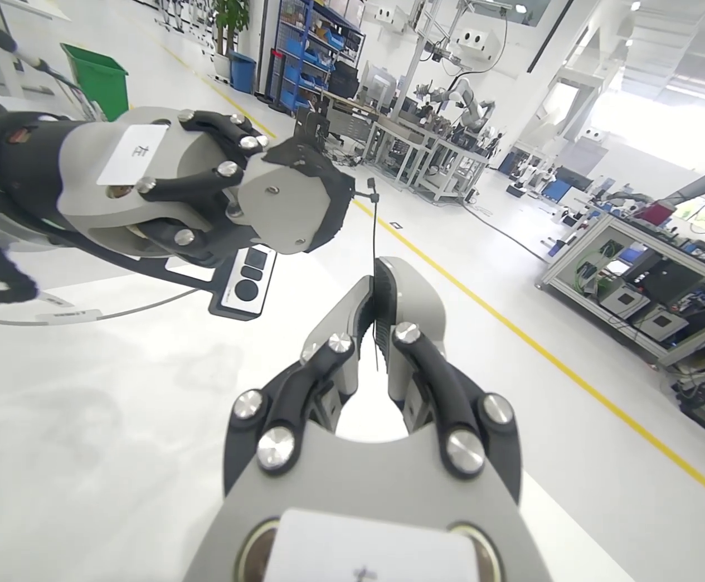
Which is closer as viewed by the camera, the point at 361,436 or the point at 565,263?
the point at 361,436

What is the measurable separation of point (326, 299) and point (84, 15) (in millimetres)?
5925

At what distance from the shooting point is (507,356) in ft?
5.41

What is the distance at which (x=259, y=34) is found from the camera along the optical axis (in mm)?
3708

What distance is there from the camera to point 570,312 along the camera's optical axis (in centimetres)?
243.3

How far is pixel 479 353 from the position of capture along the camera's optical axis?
1.59 metres

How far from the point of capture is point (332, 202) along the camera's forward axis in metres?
0.12

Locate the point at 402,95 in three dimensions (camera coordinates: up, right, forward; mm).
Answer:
(3046, 779, 3569)

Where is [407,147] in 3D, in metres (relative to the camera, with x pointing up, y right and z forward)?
(2.313, 0.890, 3.748)

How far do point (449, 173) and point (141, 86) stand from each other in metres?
3.78

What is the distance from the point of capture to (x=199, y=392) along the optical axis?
0.31 m

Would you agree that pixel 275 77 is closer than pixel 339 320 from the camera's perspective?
No

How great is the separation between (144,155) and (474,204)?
198.07 inches

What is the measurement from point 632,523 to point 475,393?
6.231 ft

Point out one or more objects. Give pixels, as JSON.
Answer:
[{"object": "zip tie", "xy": [374, 247]}]

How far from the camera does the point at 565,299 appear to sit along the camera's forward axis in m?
2.63

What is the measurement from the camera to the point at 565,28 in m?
3.55

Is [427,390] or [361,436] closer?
[427,390]
